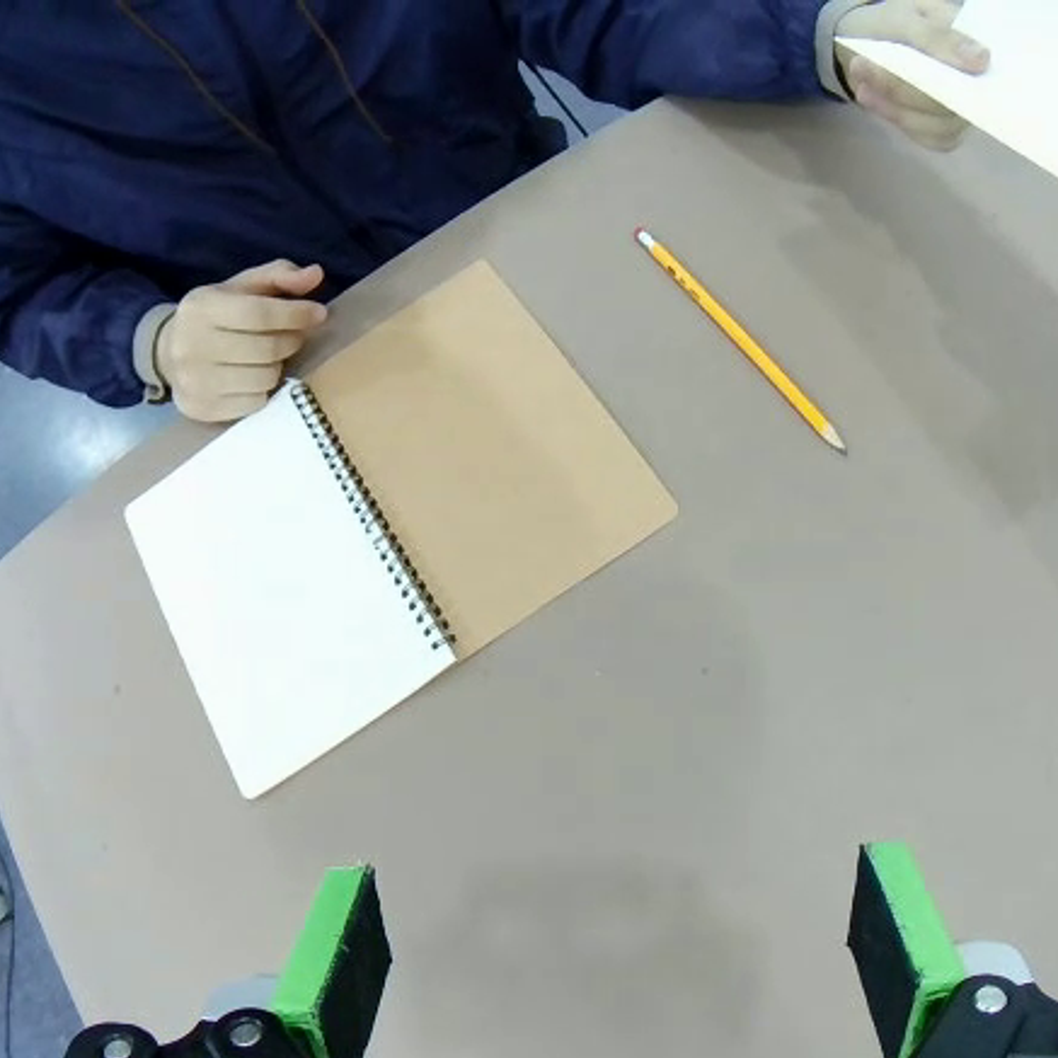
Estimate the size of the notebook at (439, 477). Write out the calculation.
Physical size ≈ 27.7 cm
Endpoints: (180, 652), (582, 382)
Apparent size = √((582 − 180)² + (652 − 382)²) = 484 px
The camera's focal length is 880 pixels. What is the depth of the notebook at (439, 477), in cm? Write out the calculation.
Distance from the camera = focal length × physical size / apparent size = 880 × 27.7 / 484 = 50.4 cm
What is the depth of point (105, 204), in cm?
48.0
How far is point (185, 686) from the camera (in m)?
0.478
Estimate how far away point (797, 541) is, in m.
0.424
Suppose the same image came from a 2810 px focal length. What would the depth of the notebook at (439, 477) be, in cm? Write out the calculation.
Distance from the camera = focal length × physical size / apparent size = 2810 × 27.7 / 484 = 160.8 cm
